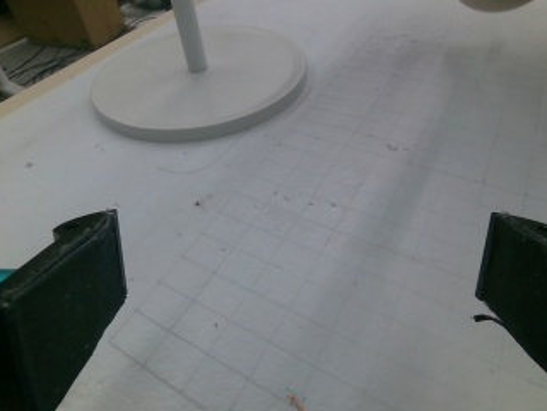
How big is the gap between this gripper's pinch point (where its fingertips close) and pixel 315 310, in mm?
91

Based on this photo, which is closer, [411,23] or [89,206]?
[89,206]

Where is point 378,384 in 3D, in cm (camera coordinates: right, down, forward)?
(4.6, 7.9, 16.4)

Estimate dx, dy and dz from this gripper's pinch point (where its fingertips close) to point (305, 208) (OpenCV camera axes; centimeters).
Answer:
(1.4, -0.6, 12.8)

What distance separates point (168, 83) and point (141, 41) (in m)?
0.16

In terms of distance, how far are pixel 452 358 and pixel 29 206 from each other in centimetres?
27.7

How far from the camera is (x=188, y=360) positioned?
0.17 metres

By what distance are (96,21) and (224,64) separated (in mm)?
1842

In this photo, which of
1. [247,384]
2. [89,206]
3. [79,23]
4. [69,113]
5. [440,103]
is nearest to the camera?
[247,384]

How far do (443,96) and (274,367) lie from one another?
274 mm

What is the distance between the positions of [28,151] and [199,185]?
16.2 centimetres

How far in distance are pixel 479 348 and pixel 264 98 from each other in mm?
238

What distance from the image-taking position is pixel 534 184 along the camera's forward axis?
24.5 cm

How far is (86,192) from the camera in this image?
0.26 meters

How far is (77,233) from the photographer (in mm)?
78

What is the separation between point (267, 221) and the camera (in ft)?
0.77

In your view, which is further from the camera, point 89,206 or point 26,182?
point 26,182

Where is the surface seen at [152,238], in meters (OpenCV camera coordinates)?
(-0.075, 0.021, 0.230)

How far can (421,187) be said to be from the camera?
0.25 meters

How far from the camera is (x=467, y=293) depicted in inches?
7.59

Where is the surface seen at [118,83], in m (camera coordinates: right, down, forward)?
(-0.150, -0.119, 0.355)

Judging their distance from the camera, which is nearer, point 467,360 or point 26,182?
point 467,360

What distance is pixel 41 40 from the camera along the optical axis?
196.3 cm

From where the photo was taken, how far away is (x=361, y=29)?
441mm

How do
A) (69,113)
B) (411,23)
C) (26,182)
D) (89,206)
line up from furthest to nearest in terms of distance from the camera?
(411,23), (69,113), (26,182), (89,206)

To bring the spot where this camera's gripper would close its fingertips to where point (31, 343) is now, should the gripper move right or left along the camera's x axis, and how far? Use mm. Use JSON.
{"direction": "left", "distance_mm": 45}

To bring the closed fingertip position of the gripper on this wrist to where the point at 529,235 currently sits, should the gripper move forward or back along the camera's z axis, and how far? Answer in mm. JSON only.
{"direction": "back", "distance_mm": 34}
